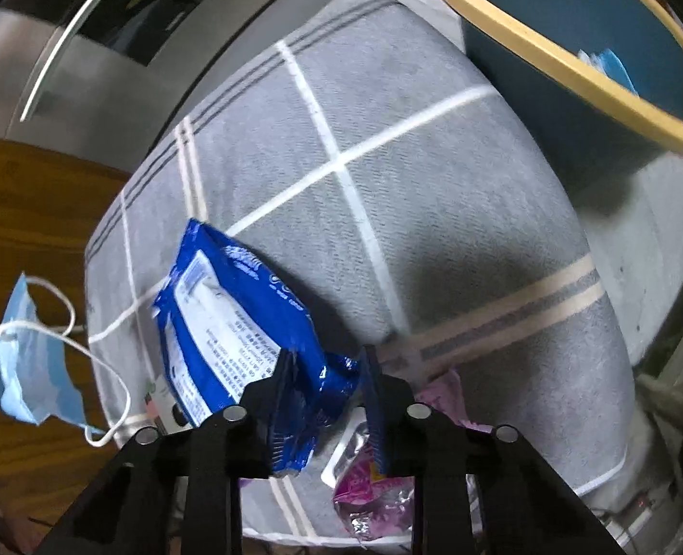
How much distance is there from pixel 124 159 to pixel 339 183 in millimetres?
523

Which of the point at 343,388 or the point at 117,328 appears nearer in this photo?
the point at 343,388

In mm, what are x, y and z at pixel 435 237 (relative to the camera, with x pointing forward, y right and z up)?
(145, 48, 21)

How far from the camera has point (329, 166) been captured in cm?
16.9

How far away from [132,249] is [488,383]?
330mm

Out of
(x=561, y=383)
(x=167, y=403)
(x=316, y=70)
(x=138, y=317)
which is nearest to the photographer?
(x=561, y=383)

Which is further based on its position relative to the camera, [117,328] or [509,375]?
[117,328]

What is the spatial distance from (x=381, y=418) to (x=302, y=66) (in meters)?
0.228

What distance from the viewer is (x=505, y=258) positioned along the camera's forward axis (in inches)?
5.12

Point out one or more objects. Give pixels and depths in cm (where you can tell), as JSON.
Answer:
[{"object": "mask", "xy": [34, 376]}, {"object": "blue wrapper", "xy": [231, 323], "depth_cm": 13.9}, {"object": "pink foil wrapper", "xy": [376, 491], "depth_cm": 9.3}]

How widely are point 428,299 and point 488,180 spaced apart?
70 mm

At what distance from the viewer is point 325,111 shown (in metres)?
0.172

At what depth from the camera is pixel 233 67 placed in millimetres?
458

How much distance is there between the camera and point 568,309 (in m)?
0.115

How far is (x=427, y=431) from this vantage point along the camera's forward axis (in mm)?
69

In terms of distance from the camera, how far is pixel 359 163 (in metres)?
0.162

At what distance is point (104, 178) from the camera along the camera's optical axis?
415mm

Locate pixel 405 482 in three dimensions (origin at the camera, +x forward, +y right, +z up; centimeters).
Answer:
(9.4, 2.6, -8.0)
